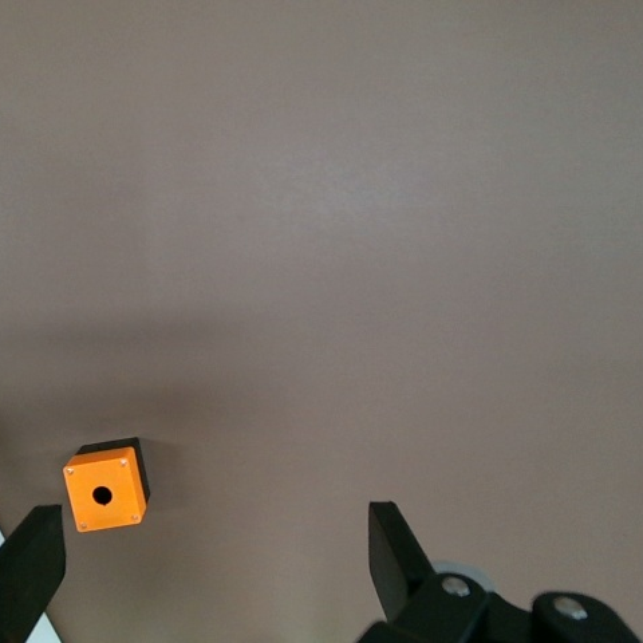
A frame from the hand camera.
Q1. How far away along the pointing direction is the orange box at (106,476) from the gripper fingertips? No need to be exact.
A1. 0.39 metres along the approach axis.

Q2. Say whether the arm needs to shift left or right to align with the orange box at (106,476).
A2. Hmm, left.

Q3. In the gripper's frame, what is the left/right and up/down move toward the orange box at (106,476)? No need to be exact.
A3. Move the gripper 0.14 metres left and 0.15 metres down.

